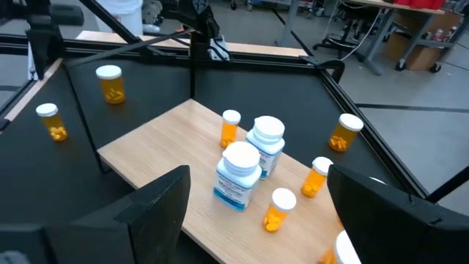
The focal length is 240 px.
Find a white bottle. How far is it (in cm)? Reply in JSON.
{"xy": [238, 169], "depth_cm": 25.6}
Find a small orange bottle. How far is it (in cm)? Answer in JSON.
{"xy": [315, 180], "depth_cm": 31.4}
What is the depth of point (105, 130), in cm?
43.7
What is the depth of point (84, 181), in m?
0.357
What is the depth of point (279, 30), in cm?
355.5
